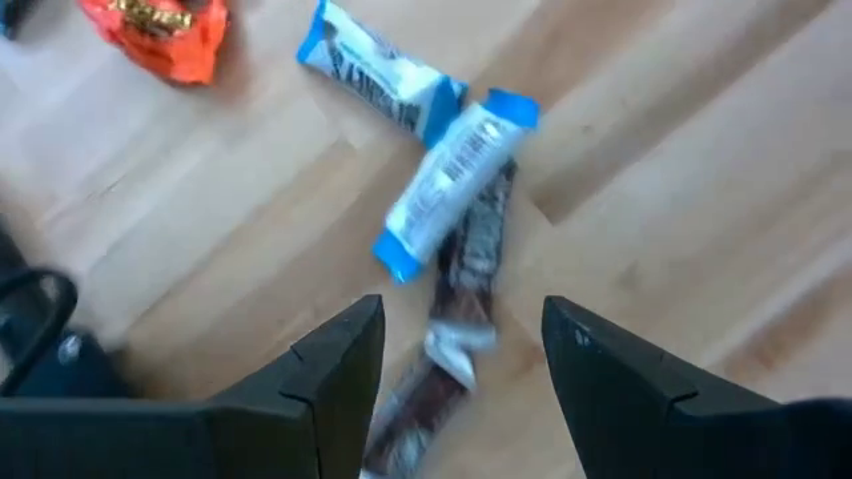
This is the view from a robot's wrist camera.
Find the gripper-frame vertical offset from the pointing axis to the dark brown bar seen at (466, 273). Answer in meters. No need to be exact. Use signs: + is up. -0.02
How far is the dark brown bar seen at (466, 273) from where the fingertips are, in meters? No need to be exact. 0.08
